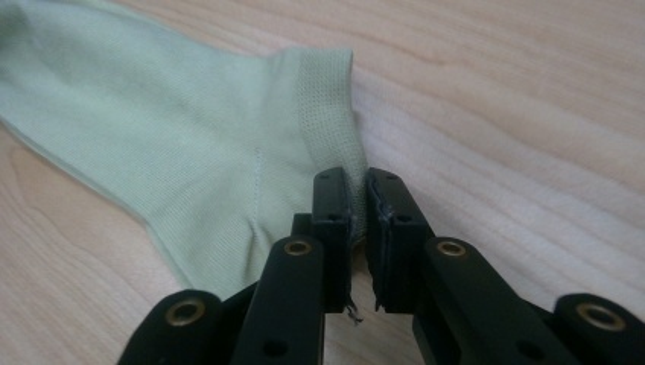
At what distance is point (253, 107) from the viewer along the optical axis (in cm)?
11.8

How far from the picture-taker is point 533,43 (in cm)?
13.5

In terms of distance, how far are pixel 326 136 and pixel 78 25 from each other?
121 mm

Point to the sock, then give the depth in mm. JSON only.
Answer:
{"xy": [175, 130], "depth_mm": 123}

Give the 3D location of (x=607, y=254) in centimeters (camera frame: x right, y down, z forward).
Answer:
(9.2, 2.3, 10.5)

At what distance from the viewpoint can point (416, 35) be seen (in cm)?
14.3

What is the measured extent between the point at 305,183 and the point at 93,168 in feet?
0.277

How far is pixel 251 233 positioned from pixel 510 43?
128 mm

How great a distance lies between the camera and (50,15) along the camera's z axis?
0.141m

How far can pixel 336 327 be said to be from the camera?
0.107m

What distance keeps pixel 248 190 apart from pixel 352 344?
0.059m

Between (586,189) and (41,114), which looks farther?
(41,114)

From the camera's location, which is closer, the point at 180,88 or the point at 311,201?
the point at 311,201

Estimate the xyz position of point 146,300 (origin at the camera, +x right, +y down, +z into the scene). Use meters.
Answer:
(-0.063, 0.043, 0.118)

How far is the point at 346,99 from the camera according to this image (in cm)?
10.5

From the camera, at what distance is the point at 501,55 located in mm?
134

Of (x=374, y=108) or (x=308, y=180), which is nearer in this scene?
(x=308, y=180)

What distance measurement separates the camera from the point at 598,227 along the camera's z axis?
0.108 meters
